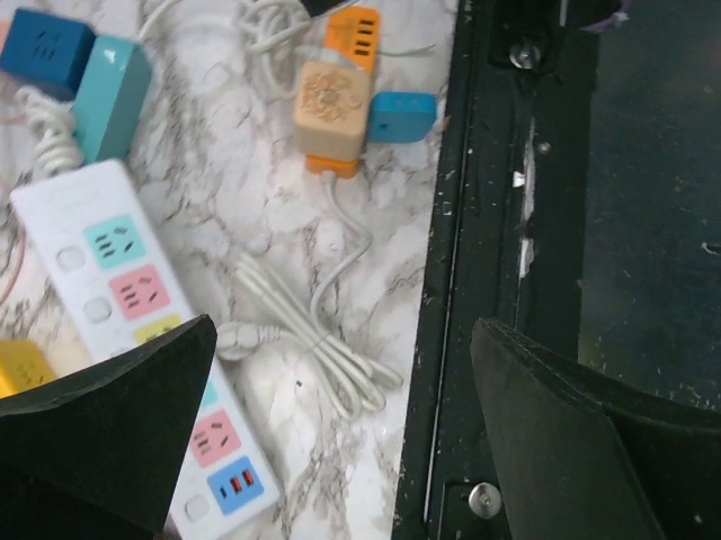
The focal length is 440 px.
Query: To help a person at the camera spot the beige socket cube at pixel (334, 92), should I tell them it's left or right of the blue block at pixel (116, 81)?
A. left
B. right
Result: B. right
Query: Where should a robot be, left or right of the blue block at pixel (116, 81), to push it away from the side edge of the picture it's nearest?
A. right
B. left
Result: B. left
